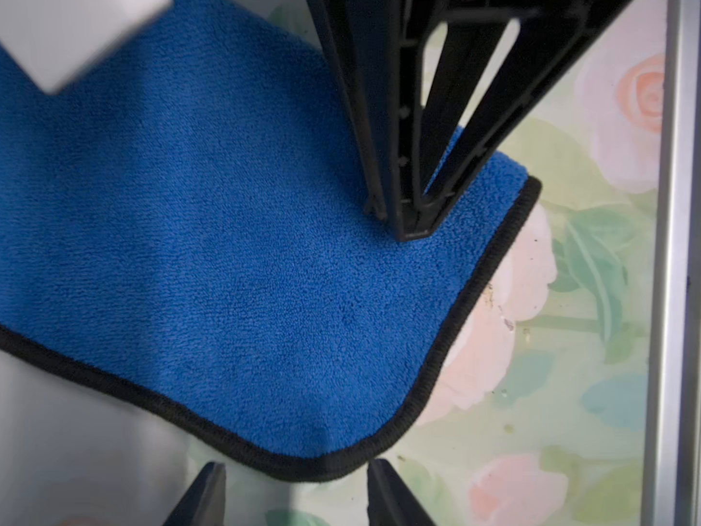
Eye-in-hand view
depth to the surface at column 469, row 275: 143 millimeters
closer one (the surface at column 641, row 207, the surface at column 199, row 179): the surface at column 199, row 179
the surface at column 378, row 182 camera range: 120 millimeters
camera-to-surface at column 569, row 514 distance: 152 millimeters
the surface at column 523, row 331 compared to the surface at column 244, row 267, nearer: the surface at column 244, row 267
